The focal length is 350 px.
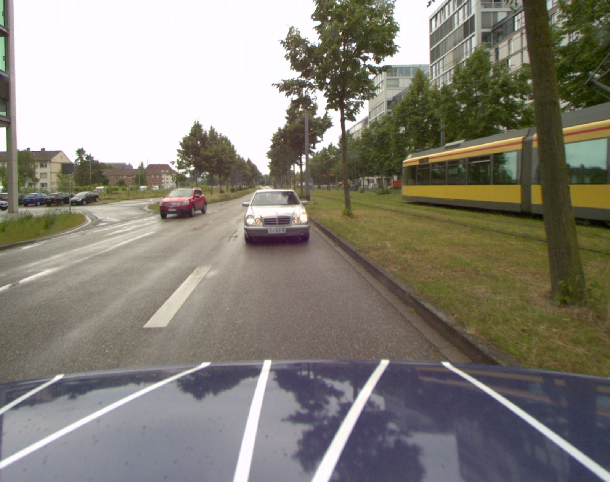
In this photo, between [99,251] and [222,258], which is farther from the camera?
[99,251]

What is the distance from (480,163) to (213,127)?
4413 cm

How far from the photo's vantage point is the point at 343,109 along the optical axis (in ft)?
43.4

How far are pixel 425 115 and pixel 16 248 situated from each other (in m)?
32.5

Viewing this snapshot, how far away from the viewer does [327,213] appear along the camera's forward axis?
16.7 meters

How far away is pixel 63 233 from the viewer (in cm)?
1254

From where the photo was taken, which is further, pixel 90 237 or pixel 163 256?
pixel 90 237

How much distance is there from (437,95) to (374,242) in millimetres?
19146

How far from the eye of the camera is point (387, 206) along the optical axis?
21469mm

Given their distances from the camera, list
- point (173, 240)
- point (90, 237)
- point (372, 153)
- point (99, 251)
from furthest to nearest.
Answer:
1. point (372, 153)
2. point (90, 237)
3. point (173, 240)
4. point (99, 251)

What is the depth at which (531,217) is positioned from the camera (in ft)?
48.1

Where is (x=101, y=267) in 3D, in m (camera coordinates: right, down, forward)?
(-4.47, 0.59, 7.32)

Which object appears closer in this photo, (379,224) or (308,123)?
(379,224)

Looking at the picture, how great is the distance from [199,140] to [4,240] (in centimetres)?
3231

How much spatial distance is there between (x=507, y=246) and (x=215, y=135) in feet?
159

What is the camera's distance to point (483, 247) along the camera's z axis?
8.63m

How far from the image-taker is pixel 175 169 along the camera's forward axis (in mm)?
32610

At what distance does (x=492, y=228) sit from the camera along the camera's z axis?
1144cm

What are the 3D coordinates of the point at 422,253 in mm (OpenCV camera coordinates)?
(2409, 205, 7692)

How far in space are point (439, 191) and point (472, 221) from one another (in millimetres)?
5948

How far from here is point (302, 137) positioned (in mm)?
29858

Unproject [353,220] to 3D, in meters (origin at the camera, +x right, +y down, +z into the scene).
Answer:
(1.78, -0.83, 13.48)

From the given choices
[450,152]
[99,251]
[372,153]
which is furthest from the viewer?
[372,153]
